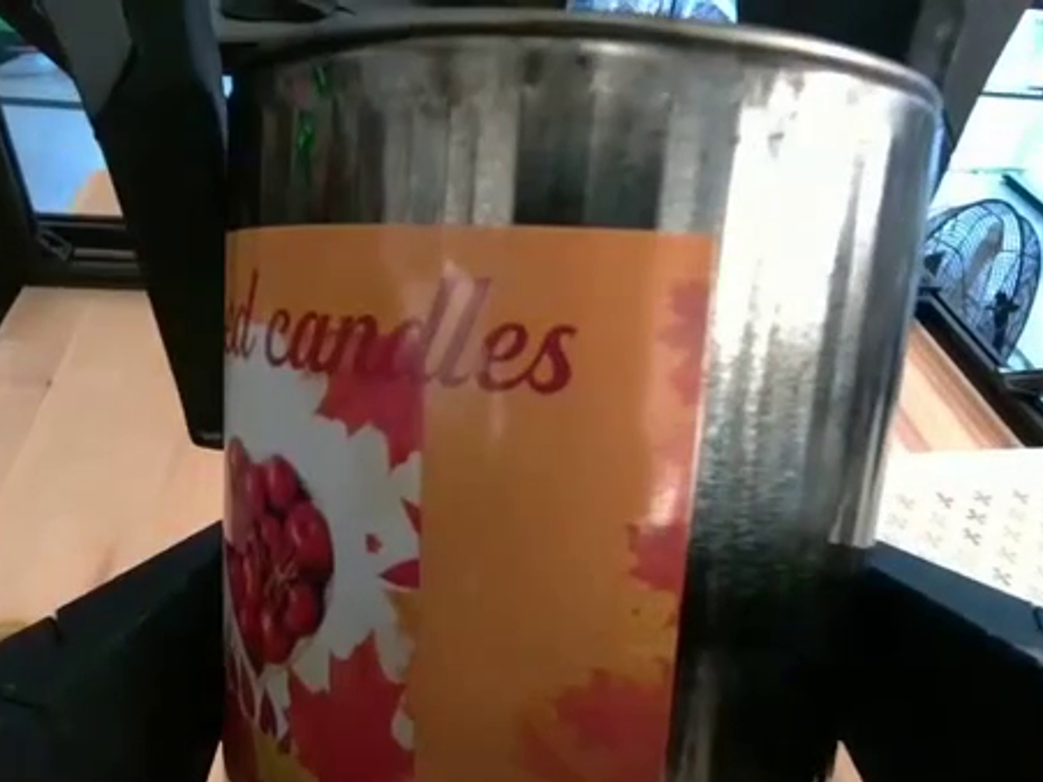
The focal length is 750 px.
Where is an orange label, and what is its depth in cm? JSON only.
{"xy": [463, 362], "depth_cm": 5.7}
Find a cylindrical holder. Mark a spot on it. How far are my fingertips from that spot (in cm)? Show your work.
Where the fingertips would meet: at (533, 543), depth ≈ 10.9 cm
Cylindrical holder: at (577, 209), depth ≈ 5.4 cm
Ahead = object depth - fingertip depth = 5.4 - 10.9 = -5.5 cm
Right of the fingertips ≈ -0.2 cm
Down from the fingertips ≈ -3.3 cm
Total distance = sqrt(ahead^2 + right^2 + down^2) = sqrt((-5.5)^2 + (-0.2)^2 + (-3.3)^2) = 6.4 cm
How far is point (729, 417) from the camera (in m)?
0.059
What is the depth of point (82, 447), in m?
0.446
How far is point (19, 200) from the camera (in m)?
0.510
